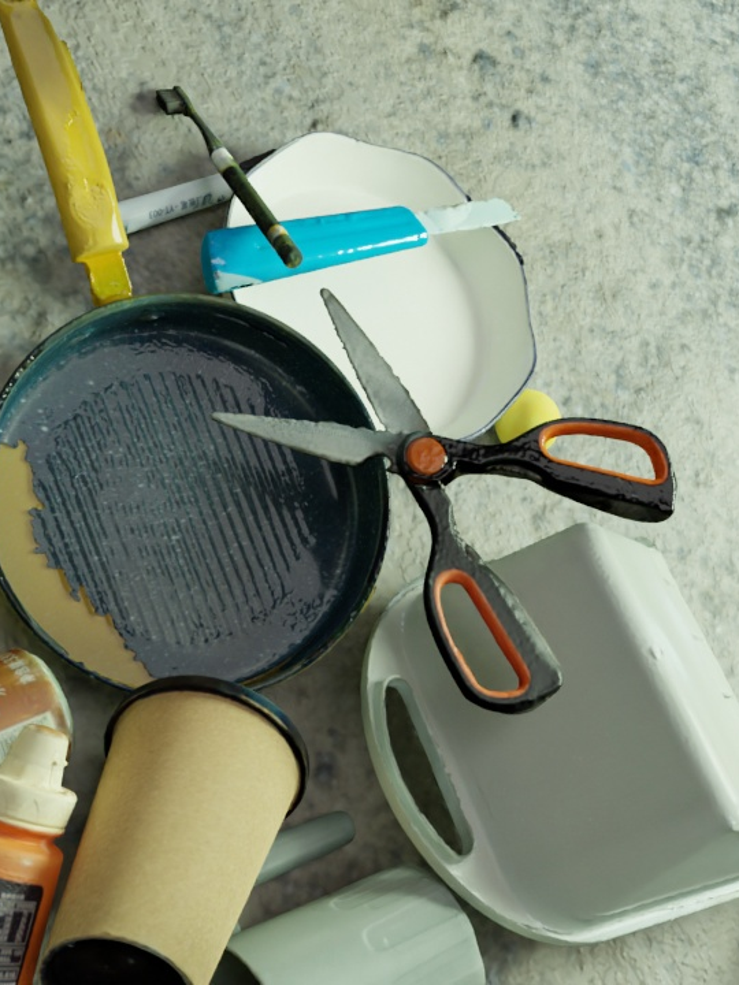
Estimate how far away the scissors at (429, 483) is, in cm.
59.9
